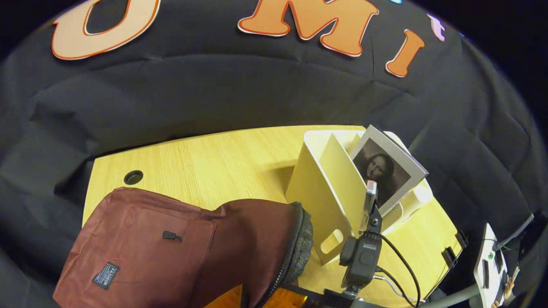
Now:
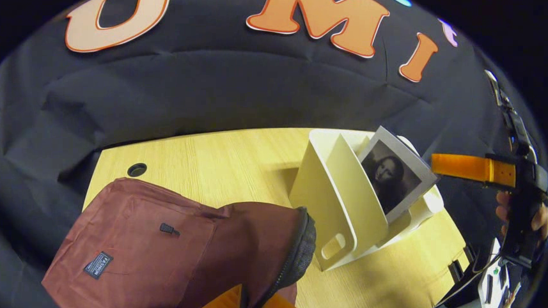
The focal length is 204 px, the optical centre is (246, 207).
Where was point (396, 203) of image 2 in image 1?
[387, 197]
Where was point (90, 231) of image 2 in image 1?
[94, 243]
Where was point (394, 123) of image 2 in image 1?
[380, 117]
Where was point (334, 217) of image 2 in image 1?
[330, 214]
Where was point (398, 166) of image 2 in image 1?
[388, 162]
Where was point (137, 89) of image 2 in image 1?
[129, 96]
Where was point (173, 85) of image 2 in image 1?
[165, 91]
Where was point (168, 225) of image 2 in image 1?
[170, 231]
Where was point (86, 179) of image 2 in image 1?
[82, 189]
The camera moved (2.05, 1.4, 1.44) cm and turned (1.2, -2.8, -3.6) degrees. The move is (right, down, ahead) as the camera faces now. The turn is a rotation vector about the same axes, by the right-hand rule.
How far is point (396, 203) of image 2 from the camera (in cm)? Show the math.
Same point in image 1: (387, 197)
Lens distortion: too large to triangulate
Depth ~ 30.5 cm
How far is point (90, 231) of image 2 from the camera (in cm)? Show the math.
Same point in image 1: (94, 243)
Lens distortion: too large to triangulate
Depth ~ 29.2 cm
